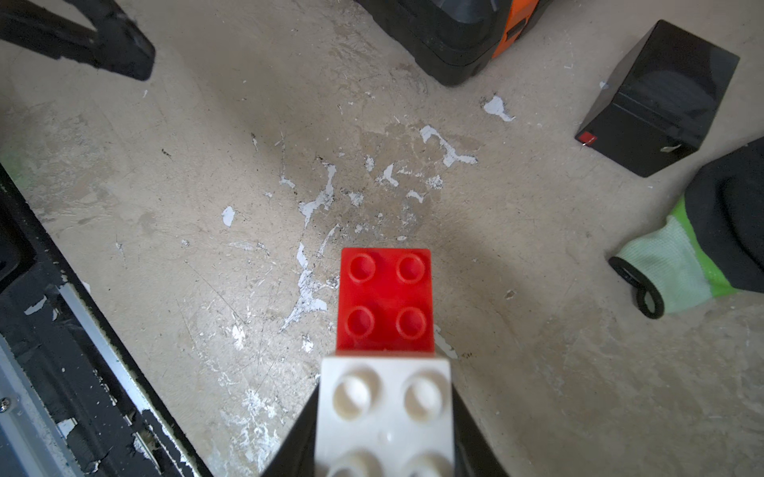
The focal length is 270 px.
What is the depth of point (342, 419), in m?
0.06
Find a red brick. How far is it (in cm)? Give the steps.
Location: (386, 301)
Opposite edges: (338, 300), (432, 301)
Size in pixels = √((432 - 338)² + (301 - 300)²) = 94 px
True size ≈ 3.1 cm
Depth = focal length · true size / size in pixels = 270 · 3.1 / 94 = 8.9 cm
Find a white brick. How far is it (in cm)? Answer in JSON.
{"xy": [385, 417], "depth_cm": 6.3}
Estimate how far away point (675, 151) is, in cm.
20.9
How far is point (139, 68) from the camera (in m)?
0.10
